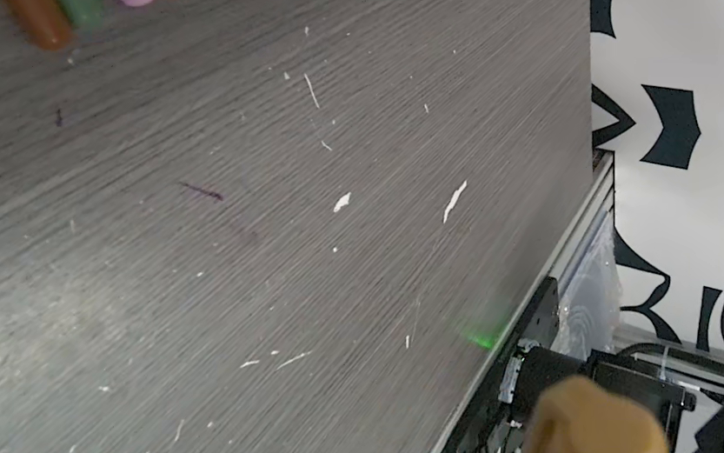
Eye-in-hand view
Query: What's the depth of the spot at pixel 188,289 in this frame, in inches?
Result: 9.8 in.
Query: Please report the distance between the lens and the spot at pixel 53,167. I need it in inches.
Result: 8.0 in.
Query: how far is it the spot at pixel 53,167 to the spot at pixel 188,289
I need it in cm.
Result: 6.5 cm.
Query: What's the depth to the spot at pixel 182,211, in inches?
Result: 9.5 in.
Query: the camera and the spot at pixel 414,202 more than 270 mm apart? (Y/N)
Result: Y.
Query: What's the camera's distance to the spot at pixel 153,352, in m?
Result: 0.244 m.
